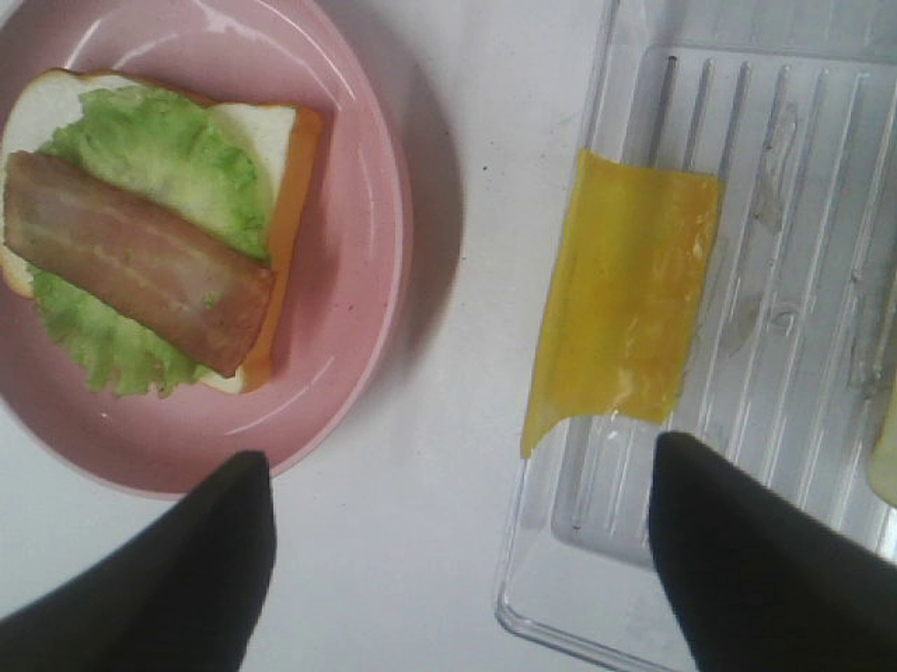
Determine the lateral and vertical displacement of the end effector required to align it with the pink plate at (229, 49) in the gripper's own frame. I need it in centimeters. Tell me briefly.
Adjust 8.1 centimetres to the left and 6.9 centimetres up.

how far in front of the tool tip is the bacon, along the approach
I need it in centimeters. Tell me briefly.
Roughly 16.2 centimetres ahead of the tips.

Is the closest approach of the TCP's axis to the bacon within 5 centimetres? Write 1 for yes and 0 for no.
0

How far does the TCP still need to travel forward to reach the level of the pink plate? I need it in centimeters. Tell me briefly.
Approximately 19.3 centimetres.

